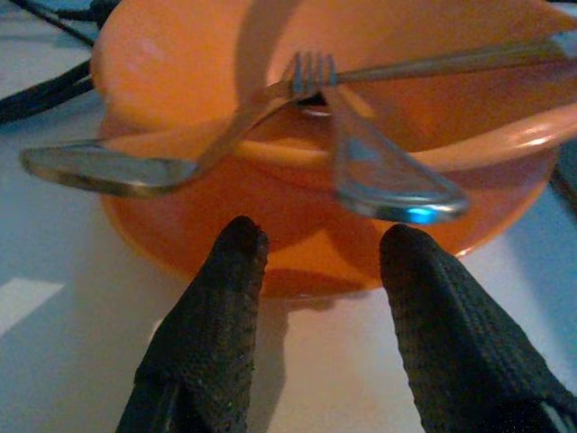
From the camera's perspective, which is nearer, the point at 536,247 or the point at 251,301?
the point at 251,301

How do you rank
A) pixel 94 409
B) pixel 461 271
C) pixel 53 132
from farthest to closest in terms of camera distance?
pixel 53 132 → pixel 94 409 → pixel 461 271

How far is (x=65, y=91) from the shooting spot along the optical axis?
209mm

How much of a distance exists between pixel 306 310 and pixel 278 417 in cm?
3.4

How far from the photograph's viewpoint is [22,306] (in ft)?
0.433

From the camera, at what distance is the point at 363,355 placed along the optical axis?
0.114m

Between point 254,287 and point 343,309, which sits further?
point 343,309

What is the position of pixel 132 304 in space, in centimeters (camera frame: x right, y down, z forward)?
(-5.8, 3.1, 13.2)

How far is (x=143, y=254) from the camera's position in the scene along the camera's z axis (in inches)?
4.51

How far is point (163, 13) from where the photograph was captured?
0.491 ft

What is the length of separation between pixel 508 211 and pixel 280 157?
0.081 m

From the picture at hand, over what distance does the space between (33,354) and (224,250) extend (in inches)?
3.50

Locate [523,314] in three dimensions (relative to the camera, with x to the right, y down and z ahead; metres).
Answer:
(0.080, 0.032, 0.125)

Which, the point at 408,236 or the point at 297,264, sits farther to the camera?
the point at 297,264

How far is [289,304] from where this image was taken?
0.128m

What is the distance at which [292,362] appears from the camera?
0.377 feet

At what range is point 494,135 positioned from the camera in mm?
86

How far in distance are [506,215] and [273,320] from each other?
3.35 inches

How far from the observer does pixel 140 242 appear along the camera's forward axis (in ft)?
0.382

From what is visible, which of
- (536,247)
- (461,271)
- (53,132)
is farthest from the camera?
(53,132)

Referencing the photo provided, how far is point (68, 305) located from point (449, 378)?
12.9cm

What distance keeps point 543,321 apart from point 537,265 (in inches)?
0.94

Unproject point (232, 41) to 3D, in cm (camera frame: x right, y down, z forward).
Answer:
(-2.9, -8.7, 17.6)
